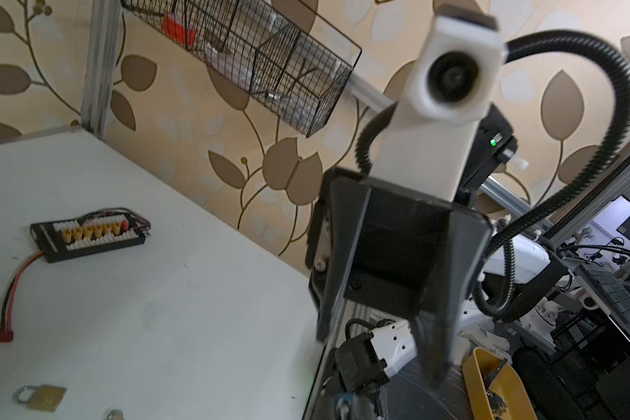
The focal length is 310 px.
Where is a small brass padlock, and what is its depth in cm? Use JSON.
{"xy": [44, 400], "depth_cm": 35.3}
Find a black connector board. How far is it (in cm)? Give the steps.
Location: (92, 237)
Opposite edges: (86, 221), (91, 254)
Size in pixels = sqrt((91 - 86)^2 + (254 - 221)^2) = 33 px
Actual size: about 5.4 cm
Depth = focal length * actual size / size in pixels = 310 * 5.4 / 33 = 50.7 cm
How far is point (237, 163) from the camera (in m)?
0.746
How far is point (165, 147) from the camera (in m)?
0.764
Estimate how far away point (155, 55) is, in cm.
67.5
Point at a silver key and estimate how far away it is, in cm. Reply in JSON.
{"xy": [117, 416], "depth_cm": 38.4}
